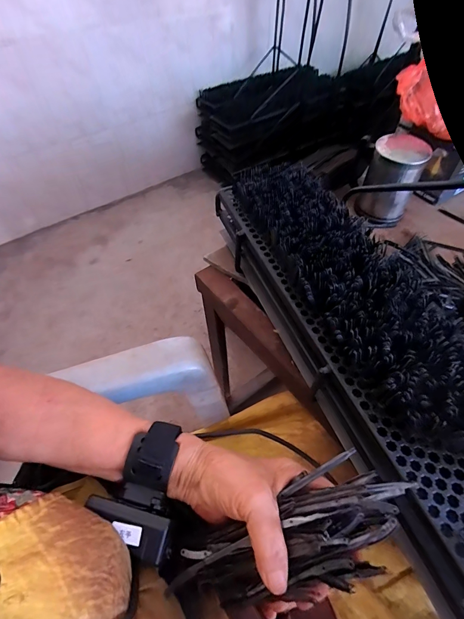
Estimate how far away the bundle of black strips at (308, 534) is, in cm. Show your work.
Edges: (174, 592), (386, 483)
Real size: about 16.8 cm
Size in the image = sqrt((386 - 174)^2 + (592 - 483)^2) = 238 px
Focal length: about 330 px
Distance = focal length * real size / size in the image = 330 * 16.8 / 238 = 23.3 cm
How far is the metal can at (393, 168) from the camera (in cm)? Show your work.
Edges: (412, 135), (369, 221)
Real size: about 15.5 cm
Size in the image = sqrt((412 - 369)^2 + (221 - 135)^2) = 96 px
Distance = focal length * real size / size in the image = 330 * 15.5 / 96 = 53.3 cm
